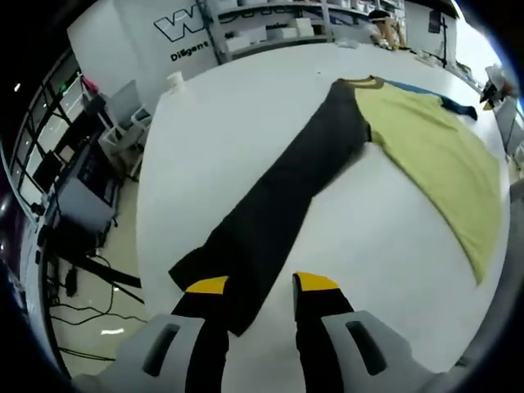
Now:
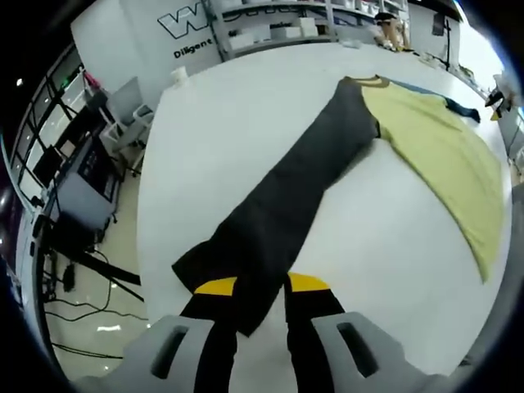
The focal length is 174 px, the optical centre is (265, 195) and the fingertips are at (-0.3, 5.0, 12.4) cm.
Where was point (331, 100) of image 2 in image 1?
[322, 104]
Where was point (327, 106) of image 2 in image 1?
[318, 111]
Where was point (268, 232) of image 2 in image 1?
[258, 237]
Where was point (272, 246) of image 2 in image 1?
[261, 250]
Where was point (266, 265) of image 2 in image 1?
[255, 268]
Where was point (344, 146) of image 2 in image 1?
[335, 151]
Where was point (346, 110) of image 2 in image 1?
[338, 114]
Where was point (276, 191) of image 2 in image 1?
[265, 199]
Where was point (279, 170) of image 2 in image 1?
[268, 178]
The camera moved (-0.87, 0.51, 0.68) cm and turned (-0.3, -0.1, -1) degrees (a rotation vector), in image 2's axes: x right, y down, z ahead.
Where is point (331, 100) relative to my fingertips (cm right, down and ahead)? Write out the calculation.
Same point in image 1: (322, 104)
Lens distortion: too large to triangulate
Estimated depth ≈ 24.4 cm
Right of the camera ≈ 10.9 cm
Down from the camera ≈ -15.9 cm
From the fingertips = (right, down, depth) - fingertips = (10.9, -15.9, 24.4) - (-0.3, 5.0, 12.4) = (11.2, -20.9, 12.0) cm
Is that point where the fingertips would close? no
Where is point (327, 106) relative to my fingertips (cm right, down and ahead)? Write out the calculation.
Same point in image 1: (318, 111)
Lens distortion: too large to triangulate
Estimated depth ≈ 23.5 cm
Right of the camera ≈ 9.6 cm
Down from the camera ≈ -13.9 cm
From the fingertips = (right, down, depth) - fingertips = (9.6, -13.9, 23.5) - (-0.3, 5.0, 12.4) = (9.9, -18.9, 11.1) cm
Is that point where the fingertips would close? no
